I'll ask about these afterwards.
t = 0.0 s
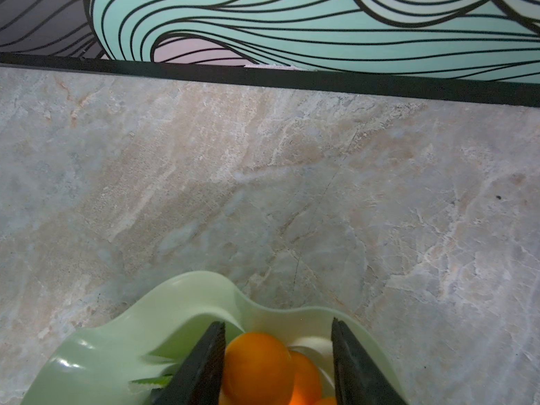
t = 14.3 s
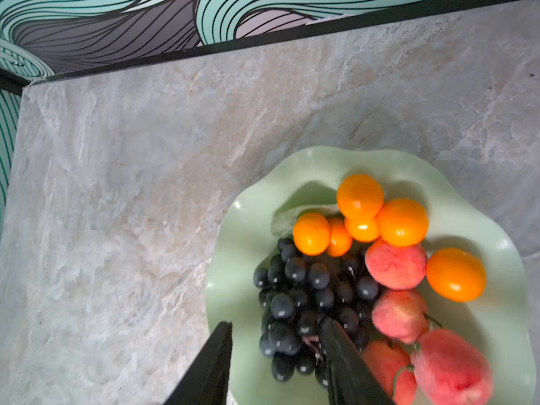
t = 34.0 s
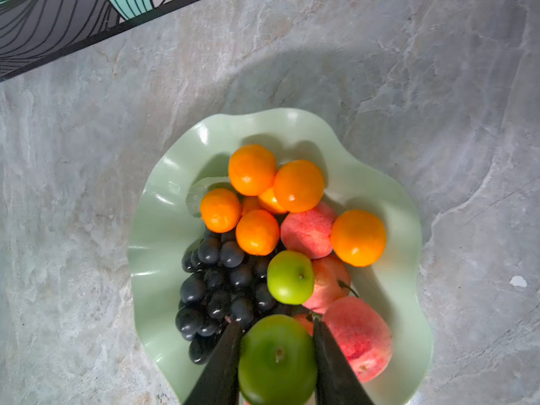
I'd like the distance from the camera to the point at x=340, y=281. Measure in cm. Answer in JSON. {"result_cm": 16.2}
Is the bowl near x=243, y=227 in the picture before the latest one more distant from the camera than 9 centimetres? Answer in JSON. {"result": true}
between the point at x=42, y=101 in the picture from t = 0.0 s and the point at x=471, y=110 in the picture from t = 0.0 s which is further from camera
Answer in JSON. {"result": "point at x=42, y=101 in the picture from t = 0.0 s"}
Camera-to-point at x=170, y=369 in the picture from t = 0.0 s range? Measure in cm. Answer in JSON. {"result_cm": 13.3}
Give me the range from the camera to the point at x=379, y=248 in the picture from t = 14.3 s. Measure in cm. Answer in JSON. {"result_cm": 18.0}
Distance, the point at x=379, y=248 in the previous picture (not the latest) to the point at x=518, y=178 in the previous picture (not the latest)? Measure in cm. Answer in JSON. {"result_cm": 12.9}
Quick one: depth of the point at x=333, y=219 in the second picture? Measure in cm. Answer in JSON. {"result_cm": 20.9}
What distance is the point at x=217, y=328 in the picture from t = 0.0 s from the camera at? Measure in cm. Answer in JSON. {"result_cm": 8.8}
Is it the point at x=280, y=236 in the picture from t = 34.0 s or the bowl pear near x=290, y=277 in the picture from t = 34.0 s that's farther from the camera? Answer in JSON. {"result": "point at x=280, y=236 in the picture from t = 34.0 s"}
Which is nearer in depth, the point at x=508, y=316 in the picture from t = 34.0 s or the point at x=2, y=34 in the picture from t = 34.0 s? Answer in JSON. {"result": "point at x=508, y=316 in the picture from t = 34.0 s"}
